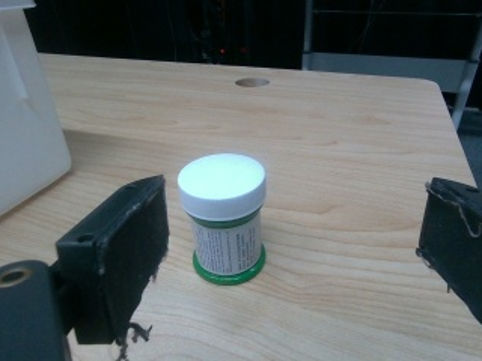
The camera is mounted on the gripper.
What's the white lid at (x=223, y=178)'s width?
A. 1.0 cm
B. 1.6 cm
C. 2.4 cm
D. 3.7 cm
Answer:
D.
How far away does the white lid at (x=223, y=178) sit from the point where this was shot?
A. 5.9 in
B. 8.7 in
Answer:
A.
